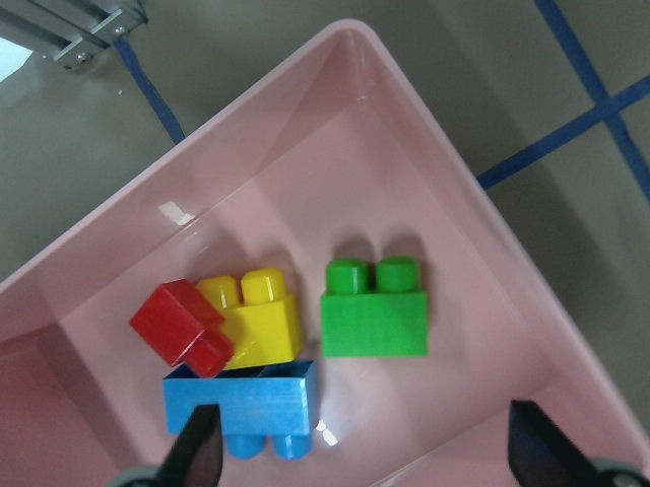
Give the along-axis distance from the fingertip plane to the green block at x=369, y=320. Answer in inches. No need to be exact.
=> 5
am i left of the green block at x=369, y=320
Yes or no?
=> Yes.
